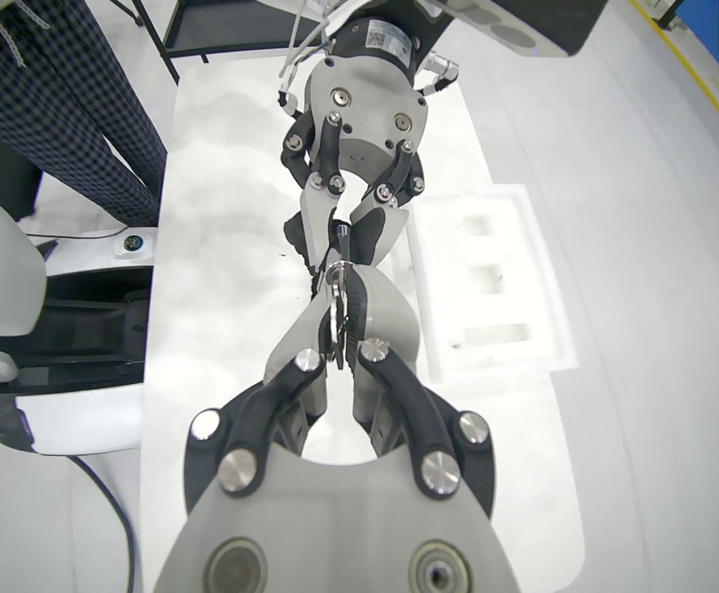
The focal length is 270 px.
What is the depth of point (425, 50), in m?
0.167
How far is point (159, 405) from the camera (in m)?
0.368
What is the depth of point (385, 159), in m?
0.161
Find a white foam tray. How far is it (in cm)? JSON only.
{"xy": [487, 291], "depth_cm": 40.3}
